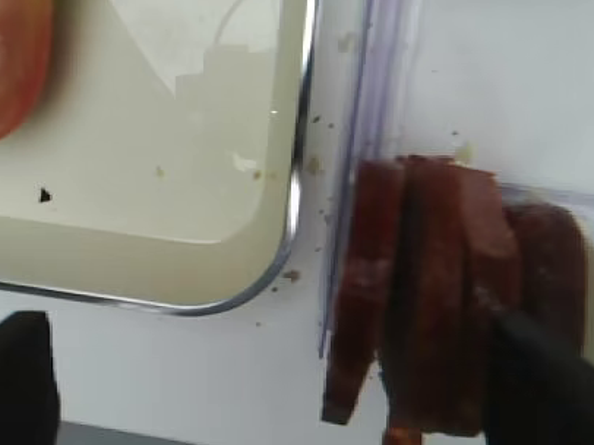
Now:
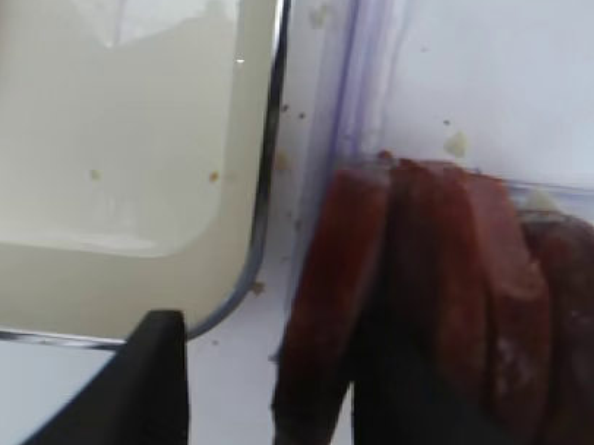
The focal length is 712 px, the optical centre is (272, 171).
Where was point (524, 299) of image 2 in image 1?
[496, 257]
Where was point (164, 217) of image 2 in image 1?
[215, 210]
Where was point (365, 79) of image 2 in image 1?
[384, 94]
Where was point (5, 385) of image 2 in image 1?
[77, 356]
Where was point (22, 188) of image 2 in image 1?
[100, 182]
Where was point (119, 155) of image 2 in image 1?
[179, 156]
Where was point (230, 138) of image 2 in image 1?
[270, 143]
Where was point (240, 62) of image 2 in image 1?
[280, 79]
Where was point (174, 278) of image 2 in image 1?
[222, 263]
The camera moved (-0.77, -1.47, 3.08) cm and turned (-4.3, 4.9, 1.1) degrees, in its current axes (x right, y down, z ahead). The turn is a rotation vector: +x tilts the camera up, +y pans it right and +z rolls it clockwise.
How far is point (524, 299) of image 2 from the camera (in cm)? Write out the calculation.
In image 1: (496, 257)
Lens distortion: small
With the camera's turn undone = (496, 257) rotated by (4.3, -4.9, -1.1) degrees = (431, 198)
Shift in y = 198 - 299 = -101 px
Pixels from centre = 198 - 171 = 27 px
Depth = (focal length * move down - pixels from centre * move ahead) / shift = (712 * (-1.47) - 27 * 3.08) / (-101) = (-1046.64 - 83.16) / (-101) = -1129.8 / (-101) = 11.2 cm
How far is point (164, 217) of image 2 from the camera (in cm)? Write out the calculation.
In image 1: (215, 210)
Lens distortion: small
With the camera's turn undone = (215, 210) rotated by (4.3, -4.9, -1.1) degrees = (153, 158)
Shift in y = 158 - 217 = -59 px
Pixels from centre = 158 - 171 = -13 px
Depth = (focal length * move down - pixels from centre * move ahead) / shift = (712 * (-1.47) - (-13) * 3.08) / (-59) = (-1046.64 - (-40.04)) / (-59) = -1006.6 / (-59) = 17.1 cm
